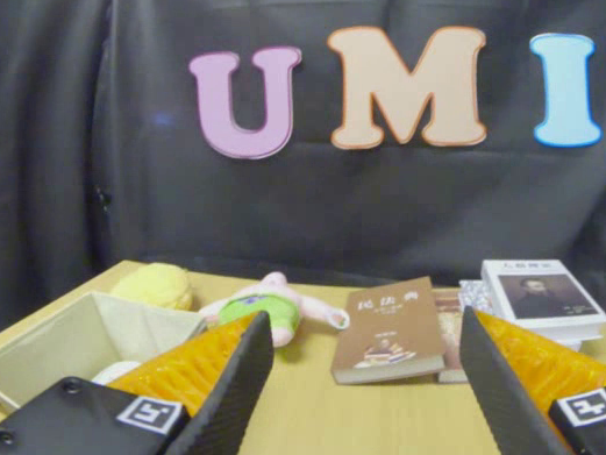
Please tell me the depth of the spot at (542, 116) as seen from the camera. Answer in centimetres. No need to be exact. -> Its depth is about 72 centimetres.
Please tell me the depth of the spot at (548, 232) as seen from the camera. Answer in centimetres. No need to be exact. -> Its depth is about 78 centimetres.
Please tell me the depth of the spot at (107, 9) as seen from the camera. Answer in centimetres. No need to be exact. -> Its depth is about 92 centimetres.
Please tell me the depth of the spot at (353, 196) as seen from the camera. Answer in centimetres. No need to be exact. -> Its depth is about 92 centimetres.
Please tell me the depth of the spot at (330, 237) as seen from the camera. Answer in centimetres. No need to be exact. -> Its depth is about 97 centimetres.
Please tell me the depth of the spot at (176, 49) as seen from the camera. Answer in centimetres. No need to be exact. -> Its depth is about 93 centimetres.
